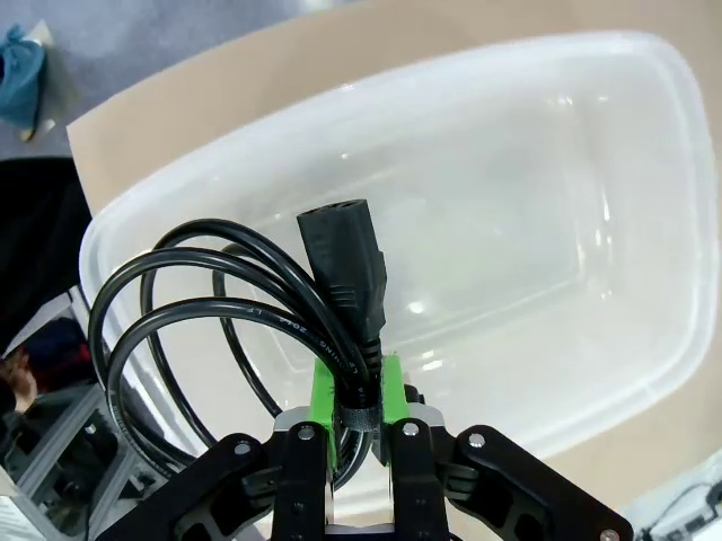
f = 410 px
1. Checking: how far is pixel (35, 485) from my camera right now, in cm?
75.7cm.
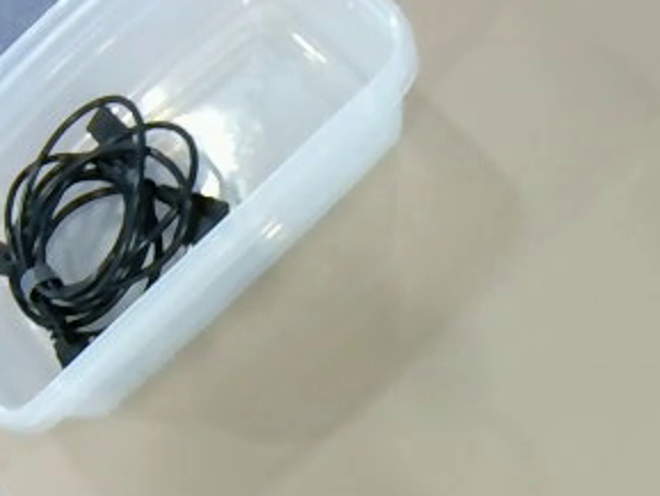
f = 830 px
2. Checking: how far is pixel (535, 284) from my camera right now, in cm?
50.9cm.
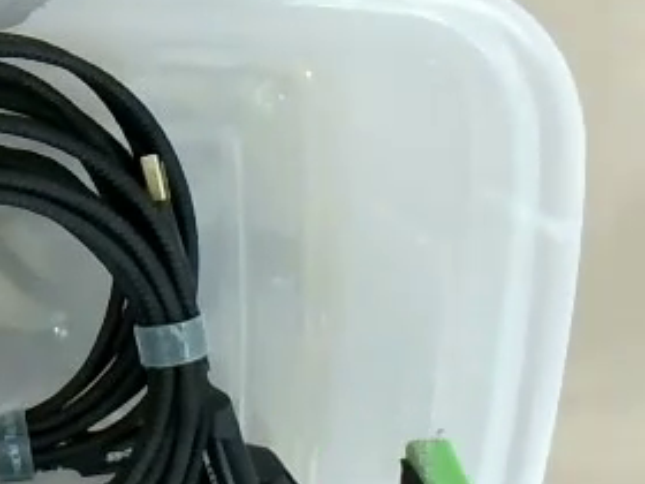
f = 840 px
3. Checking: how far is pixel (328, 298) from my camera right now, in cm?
28.6cm.
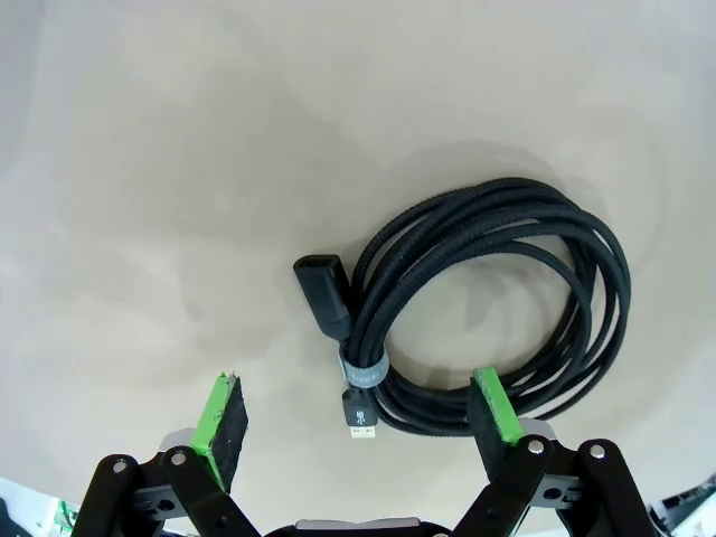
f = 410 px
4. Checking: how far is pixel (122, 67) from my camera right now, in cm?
10.8cm.
